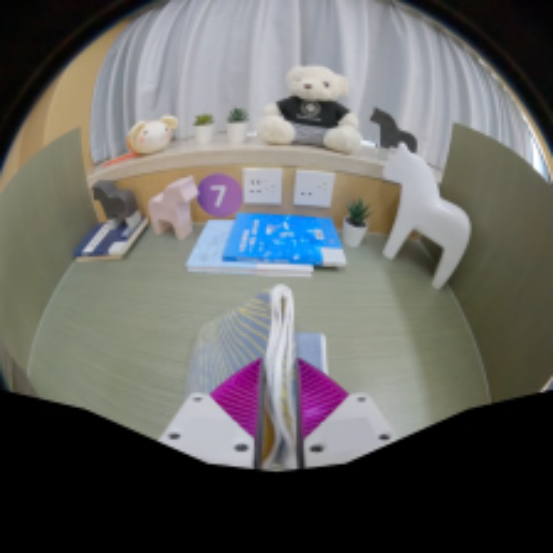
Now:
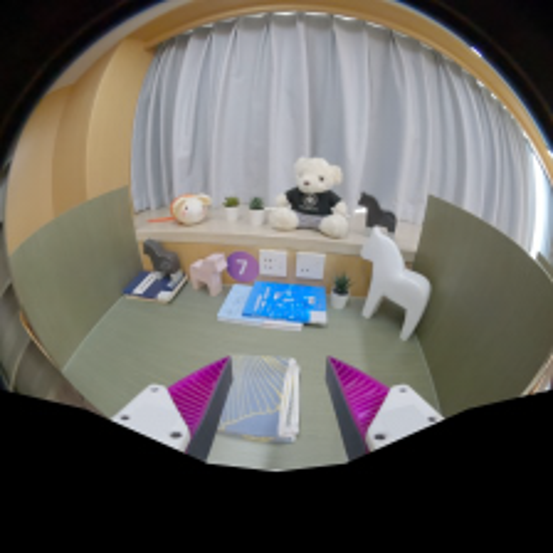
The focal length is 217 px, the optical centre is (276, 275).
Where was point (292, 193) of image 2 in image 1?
[286, 103]
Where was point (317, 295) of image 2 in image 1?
[324, 228]
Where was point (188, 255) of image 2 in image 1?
[147, 189]
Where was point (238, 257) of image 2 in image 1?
[213, 184]
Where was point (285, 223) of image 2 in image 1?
[277, 134]
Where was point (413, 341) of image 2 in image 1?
[447, 291]
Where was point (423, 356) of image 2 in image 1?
[459, 309]
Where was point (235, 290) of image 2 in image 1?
[211, 226]
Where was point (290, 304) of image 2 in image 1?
[290, 240]
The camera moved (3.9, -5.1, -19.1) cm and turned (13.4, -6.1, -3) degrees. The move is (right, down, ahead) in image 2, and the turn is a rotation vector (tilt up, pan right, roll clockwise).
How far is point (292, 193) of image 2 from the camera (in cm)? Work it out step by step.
Match in image 1: (286, 103)
Lens distortion: too large to triangulate
Depth by eye ~ 68.3 cm
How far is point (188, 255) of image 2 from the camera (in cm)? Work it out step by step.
Match in image 1: (147, 189)
Lens distortion: too large to triangulate
Depth by eye ~ 73.6 cm
